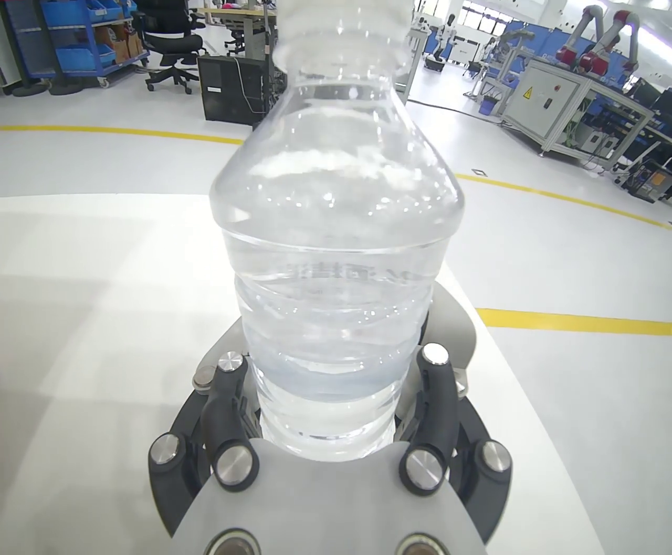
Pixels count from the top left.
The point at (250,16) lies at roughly 5.9 ft from the camera.
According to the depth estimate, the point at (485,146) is 8.6 ft from the camera.
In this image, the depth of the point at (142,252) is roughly 0.8 ft.
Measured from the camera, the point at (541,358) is 3.3 ft away.
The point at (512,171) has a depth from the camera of 7.5 ft.
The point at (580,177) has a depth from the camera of 8.3 ft.
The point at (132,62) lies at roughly 8.7 ft from the camera.
